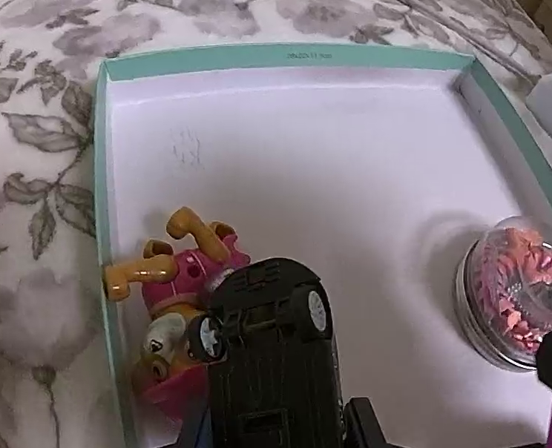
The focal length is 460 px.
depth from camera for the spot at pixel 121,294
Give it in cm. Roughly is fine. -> Roughly 14 cm.
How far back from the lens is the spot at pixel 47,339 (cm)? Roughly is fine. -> Roughly 16 cm.
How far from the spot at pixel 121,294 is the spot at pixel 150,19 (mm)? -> Roughly 217 mm.
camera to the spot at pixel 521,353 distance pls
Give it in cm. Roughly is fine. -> Roughly 17 cm.
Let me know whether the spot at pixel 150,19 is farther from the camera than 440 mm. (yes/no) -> No.
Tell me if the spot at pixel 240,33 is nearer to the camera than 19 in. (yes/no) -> Yes.
